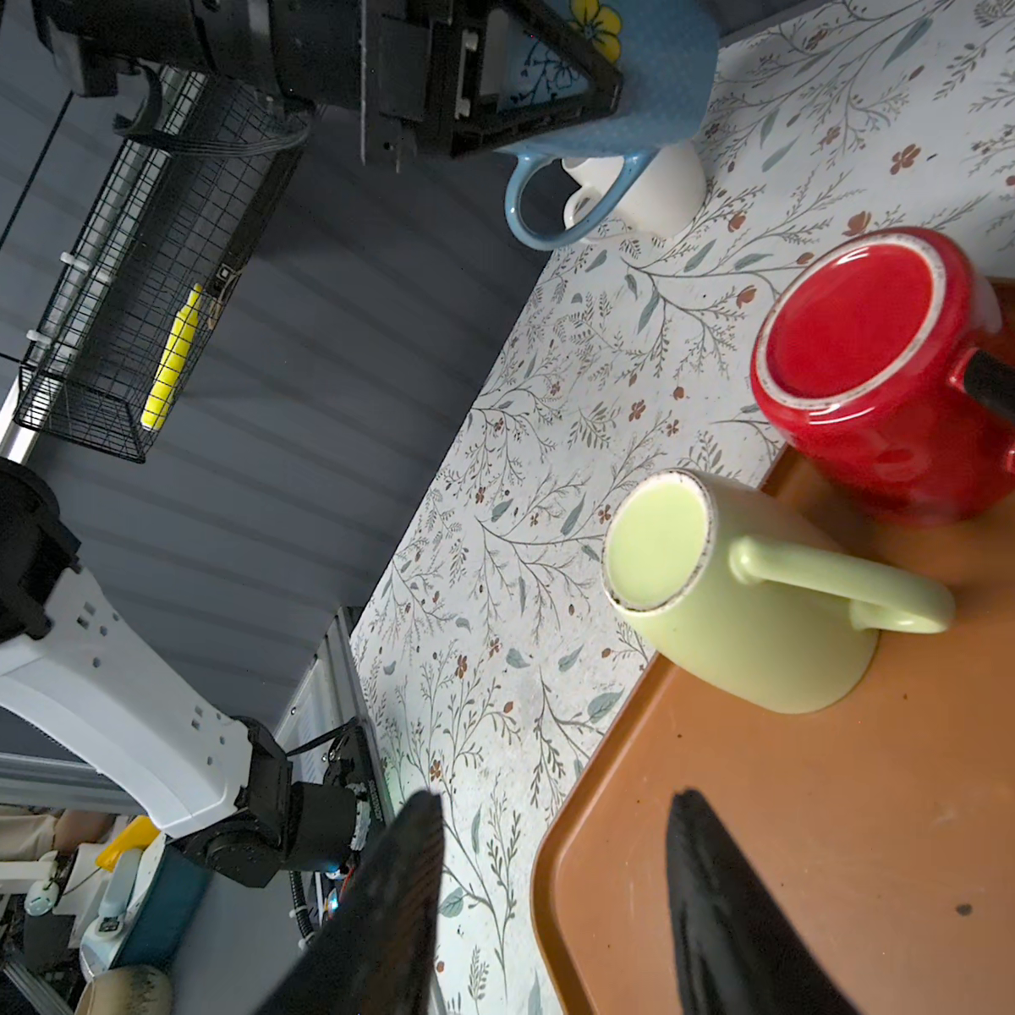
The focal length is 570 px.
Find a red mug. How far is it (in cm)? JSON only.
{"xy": [892, 371], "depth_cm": 18.8}
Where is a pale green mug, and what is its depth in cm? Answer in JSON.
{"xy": [729, 579], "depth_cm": 19.8}
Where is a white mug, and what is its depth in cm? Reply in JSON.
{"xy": [661, 202], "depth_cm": 44.8}
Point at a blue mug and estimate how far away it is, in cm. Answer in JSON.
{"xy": [655, 40], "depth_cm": 24.9}
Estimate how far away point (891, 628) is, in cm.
22.3
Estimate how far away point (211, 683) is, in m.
0.729
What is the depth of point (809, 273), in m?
0.234
